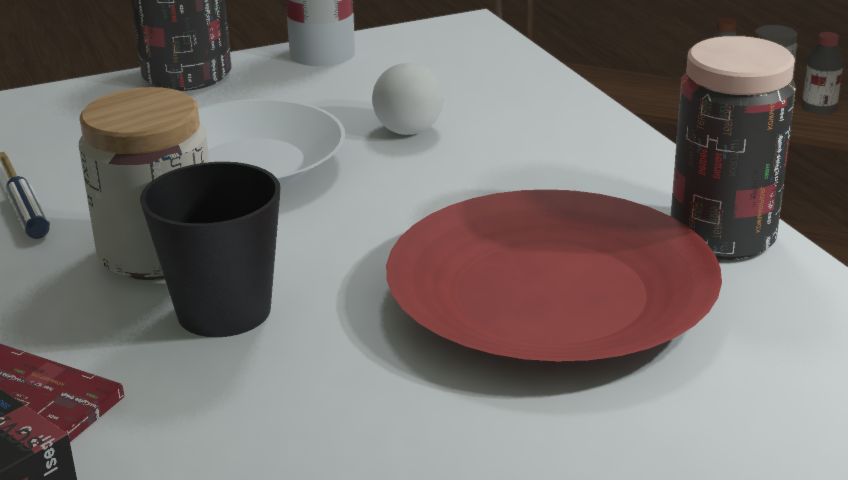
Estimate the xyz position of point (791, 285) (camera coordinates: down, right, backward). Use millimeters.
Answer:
(29, 236, -855)

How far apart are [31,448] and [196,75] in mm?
556

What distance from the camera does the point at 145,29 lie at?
3.702 feet

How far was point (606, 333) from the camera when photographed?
0.804 meters

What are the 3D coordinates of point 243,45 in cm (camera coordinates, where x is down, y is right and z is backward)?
(-46.1, -42.8, -315.8)

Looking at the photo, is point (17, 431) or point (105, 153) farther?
point (105, 153)

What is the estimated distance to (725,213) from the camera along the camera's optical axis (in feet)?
2.826

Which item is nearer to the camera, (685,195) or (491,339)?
(491,339)

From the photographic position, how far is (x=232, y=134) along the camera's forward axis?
1057 millimetres

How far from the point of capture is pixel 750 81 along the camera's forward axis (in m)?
0.818

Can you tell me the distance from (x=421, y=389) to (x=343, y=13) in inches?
20.13

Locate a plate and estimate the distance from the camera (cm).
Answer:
(553, 275), 86.4 cm

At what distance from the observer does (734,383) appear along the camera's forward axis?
764mm

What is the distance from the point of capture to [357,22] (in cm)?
327.7

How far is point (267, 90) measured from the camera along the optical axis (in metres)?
1.151

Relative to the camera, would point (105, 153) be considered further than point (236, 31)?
No

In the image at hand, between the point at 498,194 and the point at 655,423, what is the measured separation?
245mm

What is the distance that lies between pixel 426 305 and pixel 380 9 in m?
2.616

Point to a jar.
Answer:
(733, 143)
